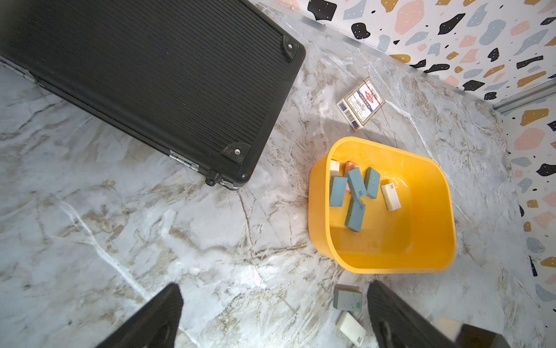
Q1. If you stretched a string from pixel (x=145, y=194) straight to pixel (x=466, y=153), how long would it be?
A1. The distance is about 67.0 cm.

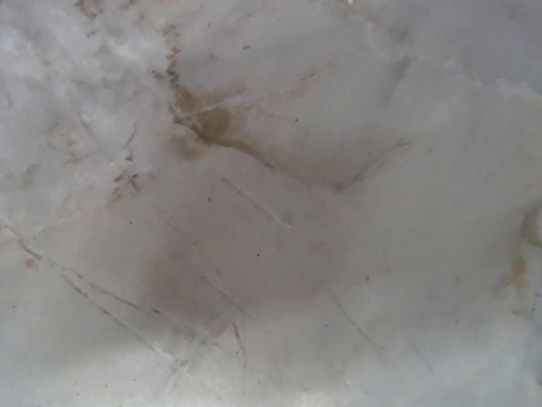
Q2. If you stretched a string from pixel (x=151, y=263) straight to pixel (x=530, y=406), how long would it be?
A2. The distance is about 15.3 cm.

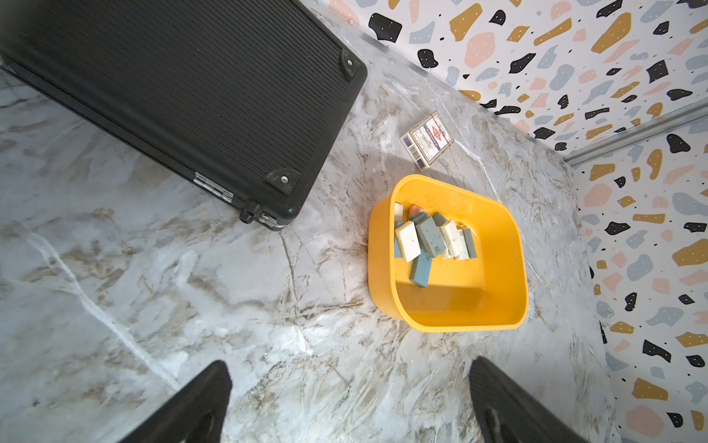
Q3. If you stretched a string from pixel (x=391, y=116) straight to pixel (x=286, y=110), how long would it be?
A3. The distance is about 20.3 cm.

